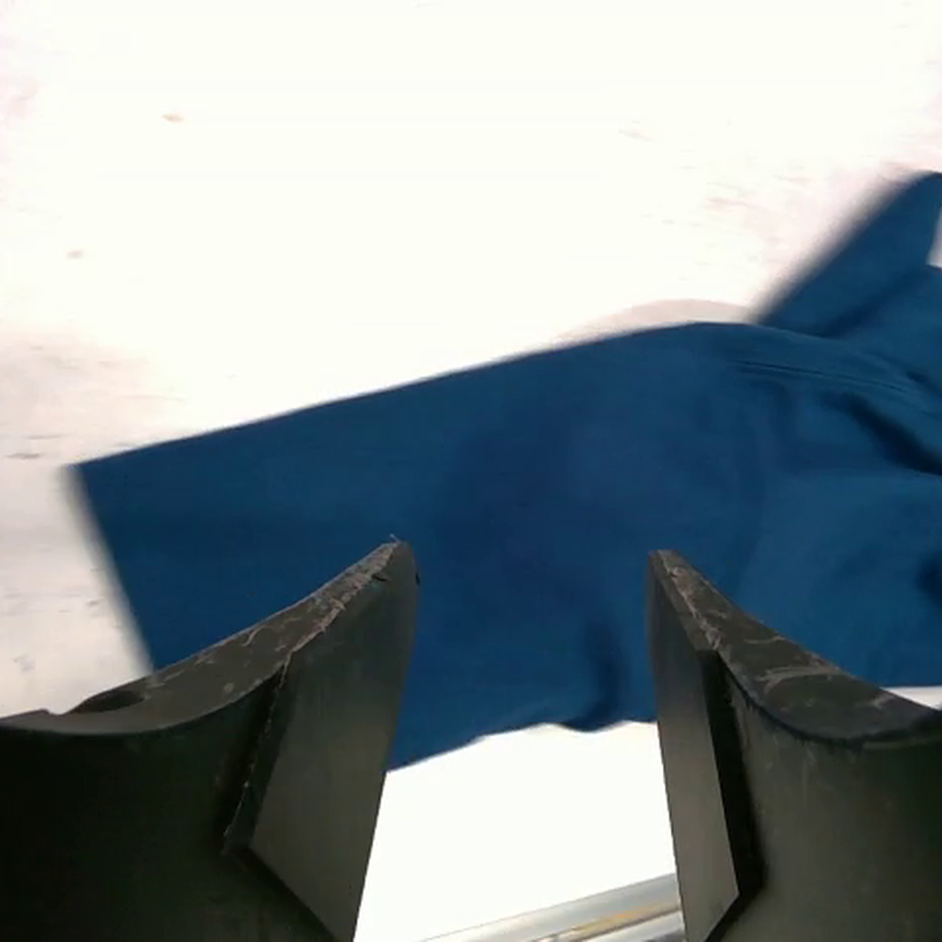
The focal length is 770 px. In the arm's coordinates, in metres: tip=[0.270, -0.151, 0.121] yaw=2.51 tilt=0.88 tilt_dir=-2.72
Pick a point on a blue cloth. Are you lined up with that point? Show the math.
Blue cloth: pixel (868, 460)
Going straight down, the gripper lands at: (370, 490)
Gap right in the image ~ 0.197 m
Gap up in the image ~ -0.001 m
Image right, in the arm's axes = (cos(yaw), sin(yaw)) = (cos(2.51), sin(2.51)) = (-0.807, 0.590)
Image up, in the arm's axes = (-sin(yaw), cos(yaw)) = (-0.590, -0.807)
Move = gap right * image right + gap up * image up = 0.197 * (-0.807, 0.590) + (-0.001) * (-0.590, -0.807) = (-0.158, 0.117) m
Target = tip + move = (0.270, -0.151) + (-0.158, 0.117) = (0.112, -0.034) m
Length of the move = sqrt((-0.158)**2 + 0.117**2) = 0.197 m
Lined up (within 0.02 m)? 0.197 >= 0.02, so no
